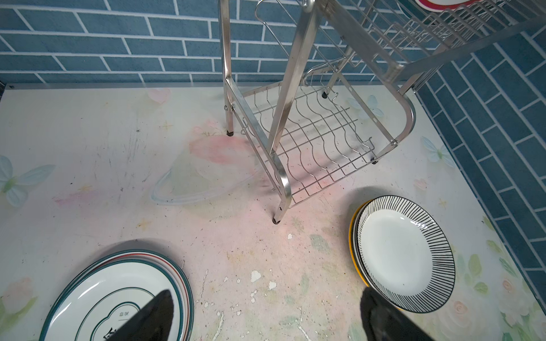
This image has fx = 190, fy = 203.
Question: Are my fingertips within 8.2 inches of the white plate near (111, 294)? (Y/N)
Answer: N

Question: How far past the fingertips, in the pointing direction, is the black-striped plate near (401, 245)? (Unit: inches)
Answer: About 9.4 inches

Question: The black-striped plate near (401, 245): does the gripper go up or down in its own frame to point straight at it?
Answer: Down

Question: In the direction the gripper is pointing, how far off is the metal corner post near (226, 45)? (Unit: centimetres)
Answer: About 27.8 centimetres

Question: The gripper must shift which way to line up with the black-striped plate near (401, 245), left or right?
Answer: Right

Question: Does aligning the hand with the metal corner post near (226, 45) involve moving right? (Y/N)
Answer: N

